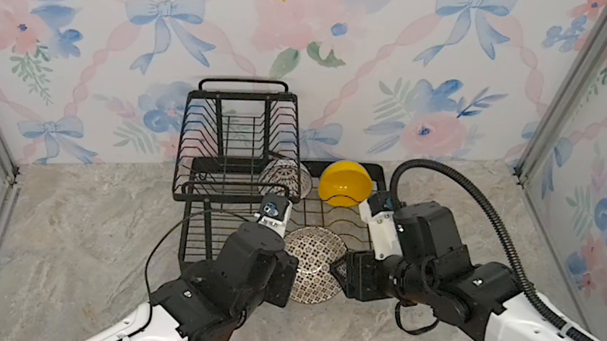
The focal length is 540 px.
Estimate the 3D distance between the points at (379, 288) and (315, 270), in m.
0.14
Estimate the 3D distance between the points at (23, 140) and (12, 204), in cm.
14.6
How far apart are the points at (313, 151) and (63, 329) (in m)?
0.66
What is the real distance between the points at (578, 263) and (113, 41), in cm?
102.1
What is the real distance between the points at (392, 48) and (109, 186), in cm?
65.5
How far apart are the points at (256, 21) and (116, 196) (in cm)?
47.2
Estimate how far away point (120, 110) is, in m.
1.14
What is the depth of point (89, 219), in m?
1.14
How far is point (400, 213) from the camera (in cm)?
66.1
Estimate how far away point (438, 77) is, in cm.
109.0
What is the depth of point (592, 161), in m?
1.05
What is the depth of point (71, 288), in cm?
103.6
